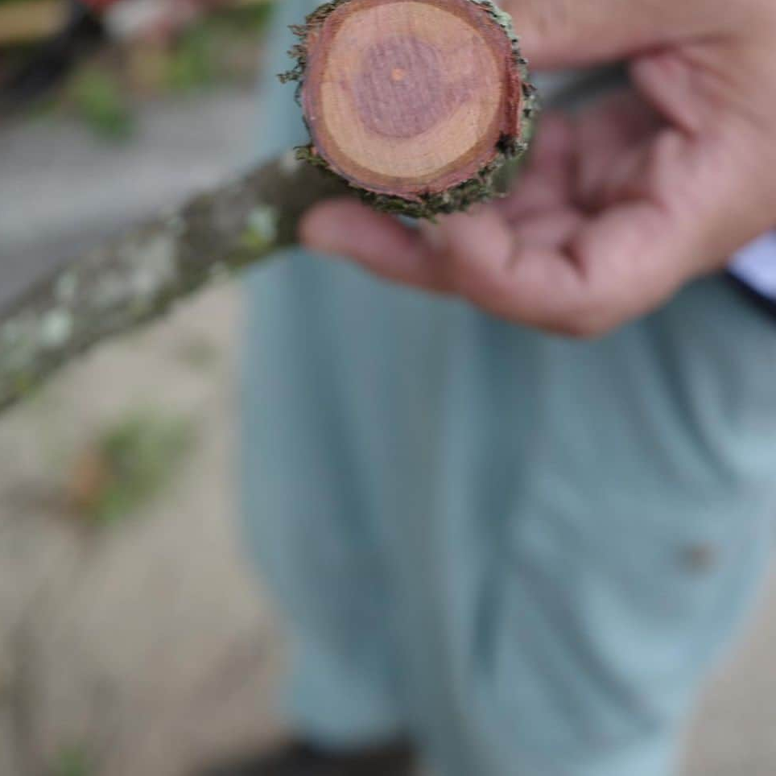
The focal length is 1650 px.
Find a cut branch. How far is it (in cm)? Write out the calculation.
Position in the image: (413, 96)
Endpoints: (315, 11), (506, 176)
Apparent span = sqrt((506 - 315)**2 + (176 - 11)**2) = 252 px
True span ~ 5.0 cm
Distance = focal length * true span / apparent span = 1650 * 5.0 / 252 = 32.7 cm
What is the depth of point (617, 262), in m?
0.365
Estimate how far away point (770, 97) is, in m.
0.353
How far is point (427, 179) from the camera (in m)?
0.327
